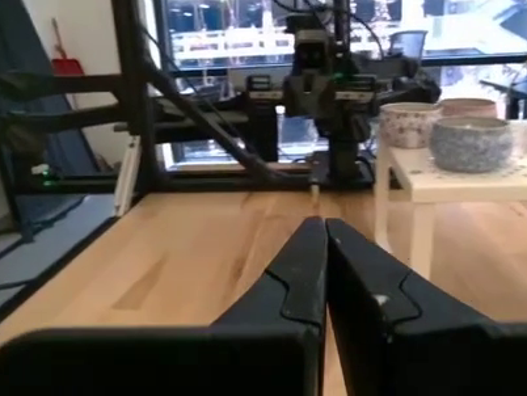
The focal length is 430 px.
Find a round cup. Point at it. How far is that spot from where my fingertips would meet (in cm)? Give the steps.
Where the fingertips would meet: pixel (331, 233), depth ≈ 10.9 cm
Round cup: pixel (469, 143), depth ≈ 31.9 cm
Ahead = object depth − fingertip depth = 31.9 − 10.9 = 21.0 cm
Right of the fingertips ≈ 12.4 cm
Down from the fingertips ≈ -3.1 cm
Straight-line distance = √(ahead² + right² + down²) = √(21.0² + 12.4² + (-3.1)²) = 24.6 cm
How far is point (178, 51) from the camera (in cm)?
370.3
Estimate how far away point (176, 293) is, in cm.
46.6
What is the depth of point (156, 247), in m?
0.573
